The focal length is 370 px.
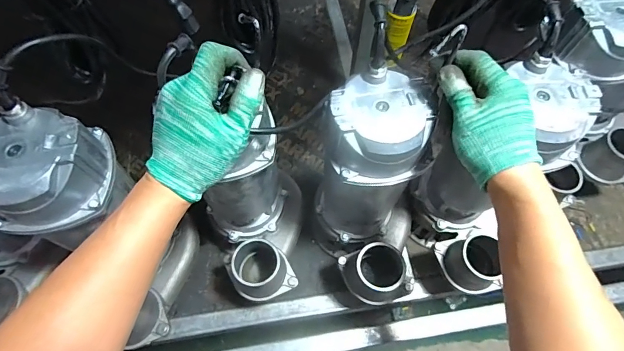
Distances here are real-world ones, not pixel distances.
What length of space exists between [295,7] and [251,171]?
74.3 cm

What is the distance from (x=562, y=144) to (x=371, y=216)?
10.72 inches

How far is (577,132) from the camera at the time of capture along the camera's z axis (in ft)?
1.314

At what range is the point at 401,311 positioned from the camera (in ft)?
2.498

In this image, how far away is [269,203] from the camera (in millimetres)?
593

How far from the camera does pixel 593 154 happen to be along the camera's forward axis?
70.1 cm

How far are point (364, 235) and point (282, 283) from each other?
0.155 metres

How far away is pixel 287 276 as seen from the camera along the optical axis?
0.598 metres

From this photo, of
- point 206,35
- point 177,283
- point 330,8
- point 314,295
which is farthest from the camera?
point 330,8

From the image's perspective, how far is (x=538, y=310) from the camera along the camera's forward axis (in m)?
0.319

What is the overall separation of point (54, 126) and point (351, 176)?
1.065 feet

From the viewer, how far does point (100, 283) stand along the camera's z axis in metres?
0.287

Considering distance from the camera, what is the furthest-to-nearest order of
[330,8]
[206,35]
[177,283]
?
[330,8]
[177,283]
[206,35]

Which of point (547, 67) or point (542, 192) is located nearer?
point (542, 192)

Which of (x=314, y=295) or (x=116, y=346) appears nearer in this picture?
(x=116, y=346)

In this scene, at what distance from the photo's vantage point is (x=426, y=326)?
2.294 feet

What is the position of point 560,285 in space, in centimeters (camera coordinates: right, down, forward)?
(20.8, 9.2, 31.0)

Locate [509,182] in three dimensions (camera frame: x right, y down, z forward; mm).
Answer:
(179, 7, 336)

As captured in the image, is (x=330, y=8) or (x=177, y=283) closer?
(x=177, y=283)

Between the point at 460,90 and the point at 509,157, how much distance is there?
0.082 meters

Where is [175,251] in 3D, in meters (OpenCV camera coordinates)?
(-0.233, 0.130, 0.631)

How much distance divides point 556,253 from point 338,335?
0.431 m

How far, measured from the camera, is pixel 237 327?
0.666 m
